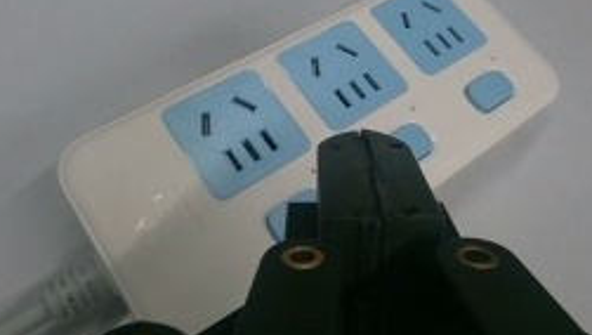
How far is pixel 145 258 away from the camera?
13.8cm

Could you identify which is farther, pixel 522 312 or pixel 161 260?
pixel 161 260

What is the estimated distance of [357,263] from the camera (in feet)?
0.260

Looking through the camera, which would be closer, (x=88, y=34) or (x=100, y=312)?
(x=100, y=312)

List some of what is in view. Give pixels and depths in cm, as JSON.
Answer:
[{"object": "power strip", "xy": [307, 116], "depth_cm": 16.2}]

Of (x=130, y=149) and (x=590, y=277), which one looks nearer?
(x=130, y=149)

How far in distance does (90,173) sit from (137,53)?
0.068 m

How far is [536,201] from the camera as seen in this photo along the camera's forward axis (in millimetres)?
196

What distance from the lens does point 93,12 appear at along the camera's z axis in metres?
0.198

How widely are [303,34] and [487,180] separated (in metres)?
0.091

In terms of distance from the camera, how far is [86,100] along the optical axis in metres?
0.184

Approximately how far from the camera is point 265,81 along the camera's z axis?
165 mm

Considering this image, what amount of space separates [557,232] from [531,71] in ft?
0.203

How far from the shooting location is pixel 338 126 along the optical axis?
162 millimetres

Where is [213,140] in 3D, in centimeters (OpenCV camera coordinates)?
(-2.5, -0.8, 15.3)

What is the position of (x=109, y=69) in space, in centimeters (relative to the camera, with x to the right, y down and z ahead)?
(-6.9, -3.6, 19.0)

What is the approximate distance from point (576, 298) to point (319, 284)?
156 millimetres

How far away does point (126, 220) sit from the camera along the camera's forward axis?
14.1 centimetres
